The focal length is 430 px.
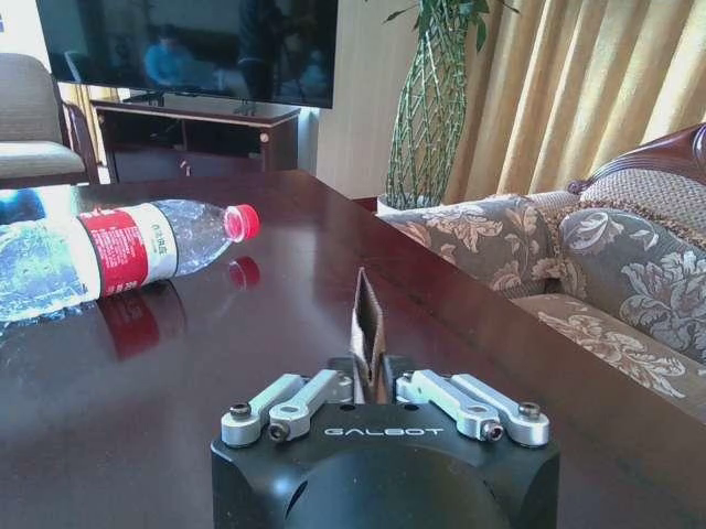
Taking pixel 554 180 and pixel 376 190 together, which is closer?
pixel 554 180

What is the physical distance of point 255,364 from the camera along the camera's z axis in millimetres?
273

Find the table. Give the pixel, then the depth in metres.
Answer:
(167, 386), 0.252 metres

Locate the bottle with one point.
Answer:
(122, 248)

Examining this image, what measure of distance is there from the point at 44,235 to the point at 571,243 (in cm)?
124.2

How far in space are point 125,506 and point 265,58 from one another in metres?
2.309

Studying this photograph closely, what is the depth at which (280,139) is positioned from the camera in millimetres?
2366

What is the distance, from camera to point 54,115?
2.310 m

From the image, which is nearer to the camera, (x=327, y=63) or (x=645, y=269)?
(x=645, y=269)

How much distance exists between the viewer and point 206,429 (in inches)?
8.87

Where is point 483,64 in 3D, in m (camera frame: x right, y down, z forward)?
(0.746, -1.122, 2.369)

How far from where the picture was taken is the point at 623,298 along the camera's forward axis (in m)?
1.101

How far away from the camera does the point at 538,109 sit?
2161mm

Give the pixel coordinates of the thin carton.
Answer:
[366,322]

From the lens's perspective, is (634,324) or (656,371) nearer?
(656,371)

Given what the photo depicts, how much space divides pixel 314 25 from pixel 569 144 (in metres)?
1.347

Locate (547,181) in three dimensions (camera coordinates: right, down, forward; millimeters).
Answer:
(1004, -434, 2166)

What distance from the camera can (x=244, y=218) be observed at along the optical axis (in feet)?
1.283

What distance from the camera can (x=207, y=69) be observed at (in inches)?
87.71

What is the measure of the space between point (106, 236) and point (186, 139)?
7.429ft
